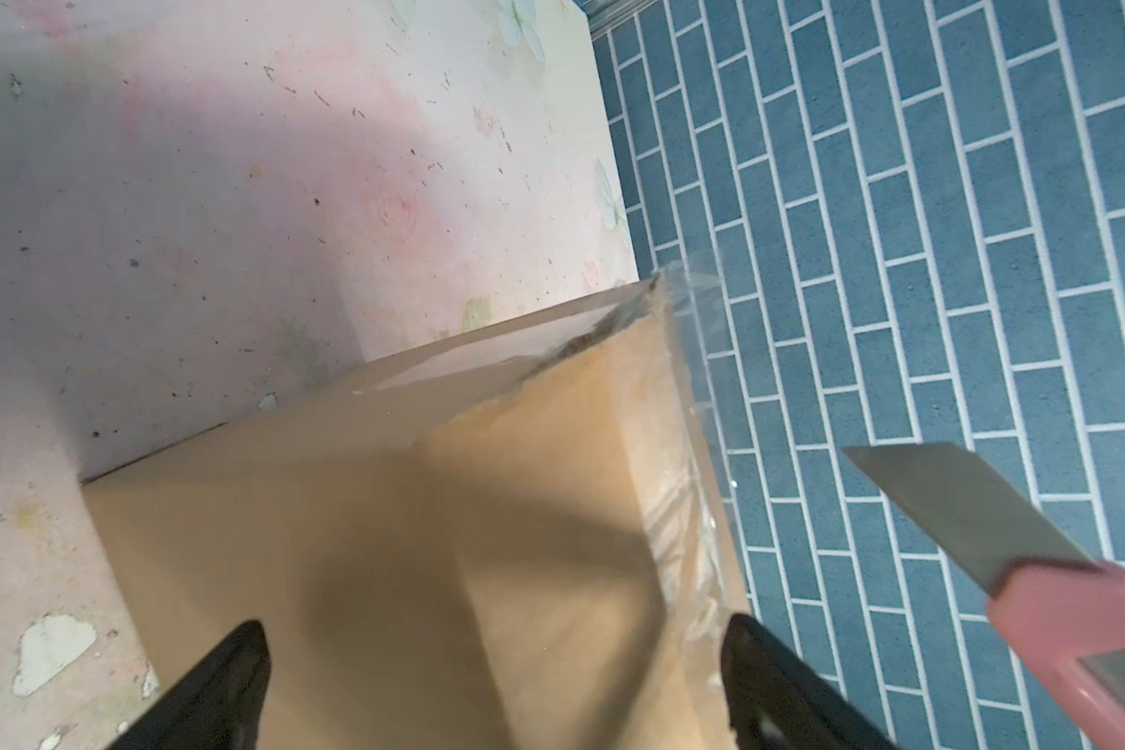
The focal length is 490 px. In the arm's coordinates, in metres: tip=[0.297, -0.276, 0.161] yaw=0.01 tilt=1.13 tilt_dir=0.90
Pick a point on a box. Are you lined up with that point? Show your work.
Box: pixel (527, 607)
Going straight down, the gripper lands at: (487, 640)
Gap right in the picture ≈ -0.009 m (measured parallel to the ground, though from here the point appears right of the landing spot)
Gap up in the picture ≈ 0.007 m
Picture right, in the arm's axes = (cos(yaw), sin(yaw)) = (cos(0.01), sin(0.01)) = (1.000, 0.010)
Picture up, in the arm's axes = (-sin(yaw), cos(yaw)) = (-0.010, 1.000)
Move = gap right * picture right + gap up * picture up = -0.009 * (1.000, 0.010) + 0.007 * (-0.010, 1.000) = (-0.009, 0.007) m
Target = tip + move = (0.297, -0.276) + (-0.009, 0.007) = (0.288, -0.269) m
Distance to move = sqrt((-0.009)^2 + 0.007^2) = 0.011 m
Lined up (within 0.02 m)? 0.011 < 0.02, so yes
